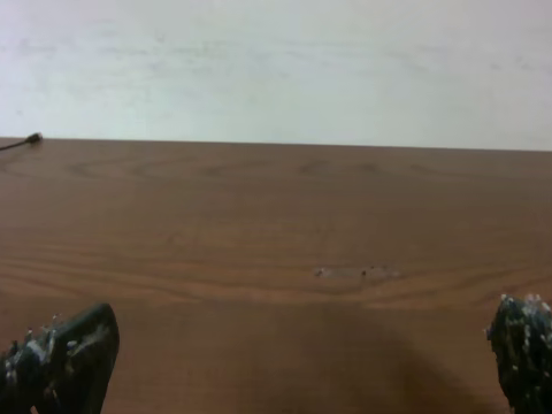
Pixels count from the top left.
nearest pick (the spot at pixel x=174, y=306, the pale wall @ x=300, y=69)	spot at pixel x=174, y=306
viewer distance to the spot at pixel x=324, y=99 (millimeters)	575
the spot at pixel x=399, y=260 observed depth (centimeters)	36.8
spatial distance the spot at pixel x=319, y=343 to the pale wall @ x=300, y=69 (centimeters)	40.9
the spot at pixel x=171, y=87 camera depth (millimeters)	586
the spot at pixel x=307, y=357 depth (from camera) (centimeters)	27.8
